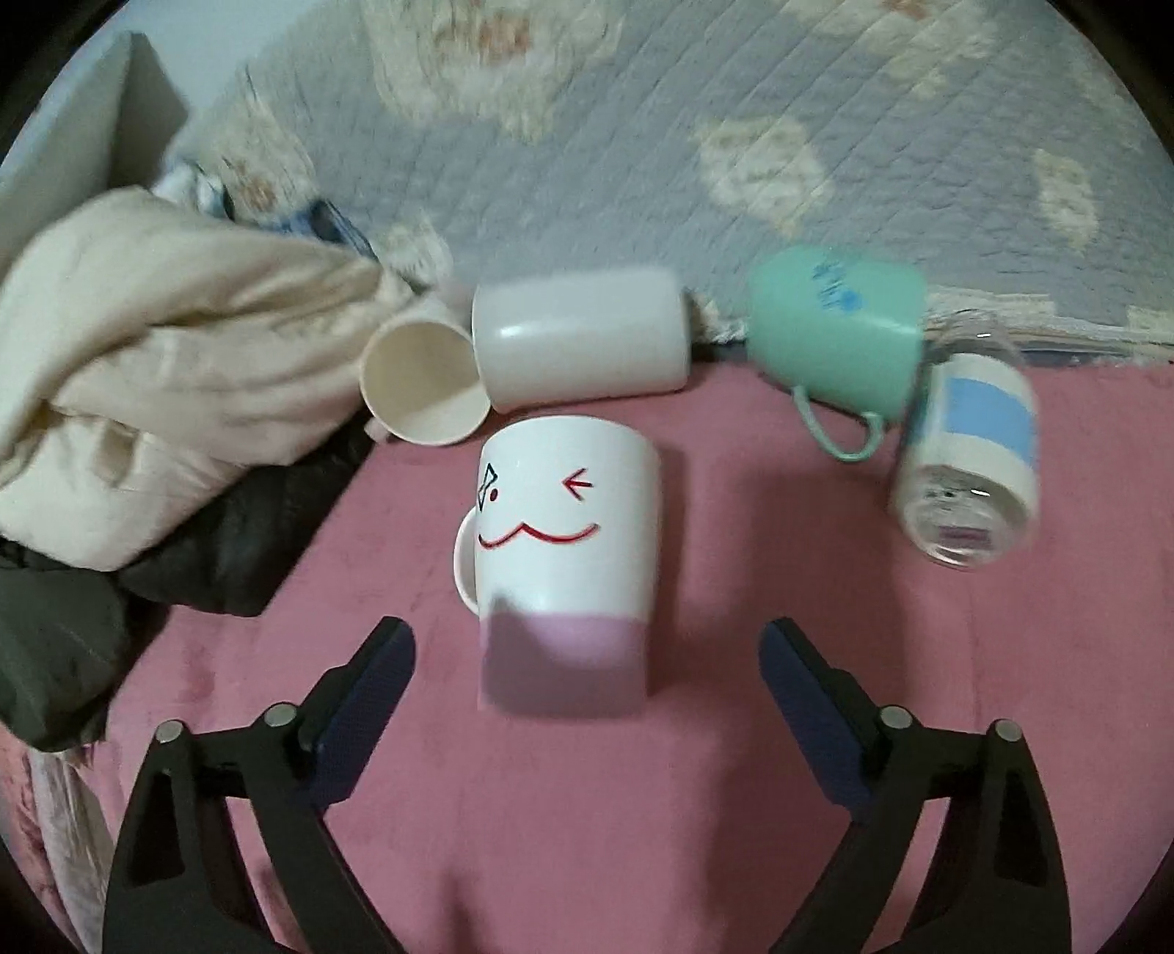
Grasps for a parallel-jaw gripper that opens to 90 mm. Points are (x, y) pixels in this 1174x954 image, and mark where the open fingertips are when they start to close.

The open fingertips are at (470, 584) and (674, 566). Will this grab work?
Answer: Yes

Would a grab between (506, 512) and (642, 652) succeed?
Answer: No

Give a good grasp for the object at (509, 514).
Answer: [[459, 583], [687, 575]]

